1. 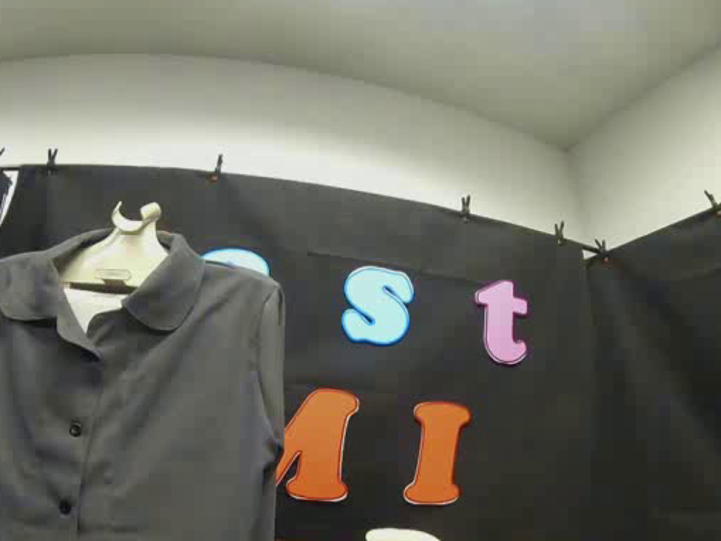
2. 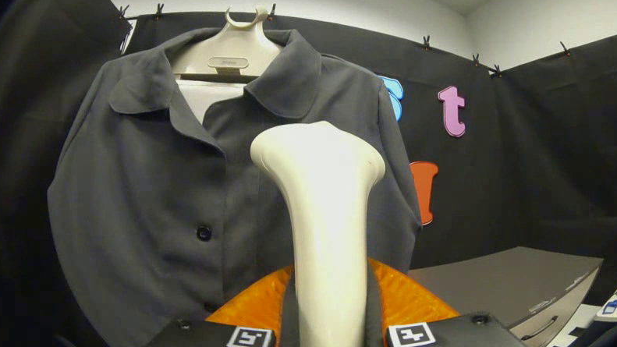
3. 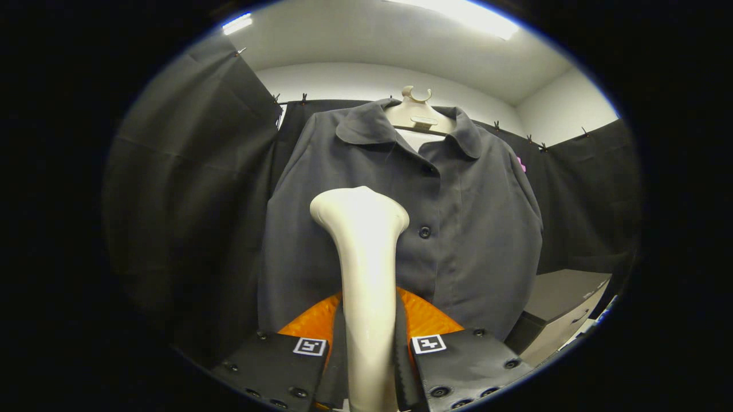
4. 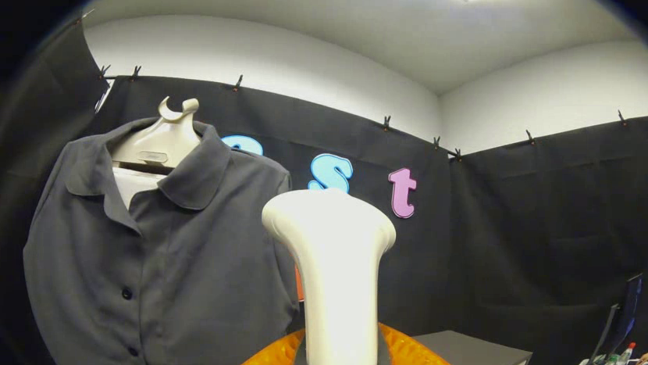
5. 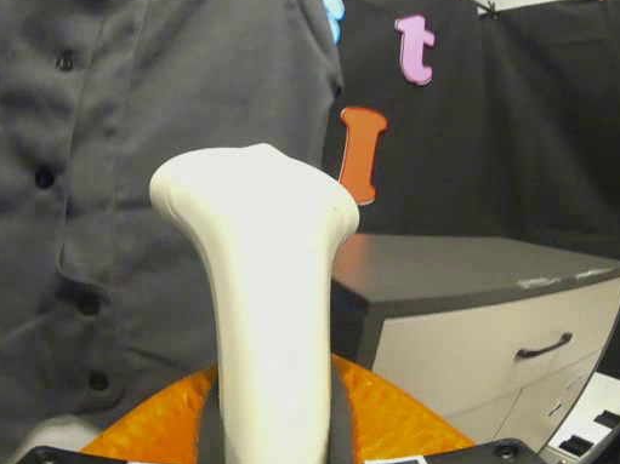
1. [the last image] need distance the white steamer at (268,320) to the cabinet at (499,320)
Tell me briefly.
Close to 12.0 inches.
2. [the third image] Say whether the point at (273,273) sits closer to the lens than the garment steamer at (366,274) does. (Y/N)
N
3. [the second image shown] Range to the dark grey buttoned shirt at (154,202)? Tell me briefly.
About 8.9 inches.
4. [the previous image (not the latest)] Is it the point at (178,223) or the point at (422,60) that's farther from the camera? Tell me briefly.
My answer is the point at (422,60).
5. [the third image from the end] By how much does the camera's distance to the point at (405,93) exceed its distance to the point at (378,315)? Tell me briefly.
Roughly 8.8 inches.
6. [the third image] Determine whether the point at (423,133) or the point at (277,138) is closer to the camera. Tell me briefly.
the point at (423,133)
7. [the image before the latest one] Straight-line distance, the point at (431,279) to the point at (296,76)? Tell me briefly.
~75.8 inches
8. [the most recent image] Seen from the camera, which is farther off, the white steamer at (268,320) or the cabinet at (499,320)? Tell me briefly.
I'd go with the cabinet.
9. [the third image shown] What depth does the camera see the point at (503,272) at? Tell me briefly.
That's 8.9 inches.
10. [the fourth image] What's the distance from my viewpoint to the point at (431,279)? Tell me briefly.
46.8 inches or so.
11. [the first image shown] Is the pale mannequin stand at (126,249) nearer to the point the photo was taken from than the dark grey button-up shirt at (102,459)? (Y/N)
N
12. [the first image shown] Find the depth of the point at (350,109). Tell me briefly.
I'd say 96.6 inches.
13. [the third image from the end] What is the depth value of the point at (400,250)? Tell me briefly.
9.0 inches or so.
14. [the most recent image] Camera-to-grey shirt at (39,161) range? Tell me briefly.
9.0 inches or so.
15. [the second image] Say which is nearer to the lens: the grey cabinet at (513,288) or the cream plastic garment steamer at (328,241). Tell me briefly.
That's the cream plastic garment steamer.
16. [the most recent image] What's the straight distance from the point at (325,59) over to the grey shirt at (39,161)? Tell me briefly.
About 9.8 inches.
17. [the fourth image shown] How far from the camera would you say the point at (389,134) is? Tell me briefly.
Close to 55.0 inches.
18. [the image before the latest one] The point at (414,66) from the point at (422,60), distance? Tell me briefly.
About 5.5 inches, straight-line.
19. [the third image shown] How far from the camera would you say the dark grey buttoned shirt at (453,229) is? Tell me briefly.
Close to 9.4 inches.
